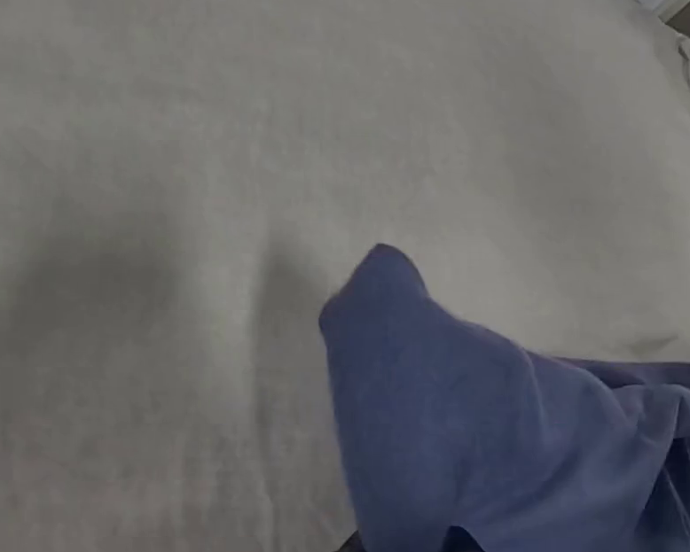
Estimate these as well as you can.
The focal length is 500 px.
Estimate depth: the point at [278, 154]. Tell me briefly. The estimated depth of the point at [278, 154] from the camera is 191 millimeters.
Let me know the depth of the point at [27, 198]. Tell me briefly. The depth of the point at [27, 198] is 137 millimeters.
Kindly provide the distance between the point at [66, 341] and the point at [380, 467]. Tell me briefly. The distance from the point at [66, 341] to the point at [380, 467] is 91 millimeters.
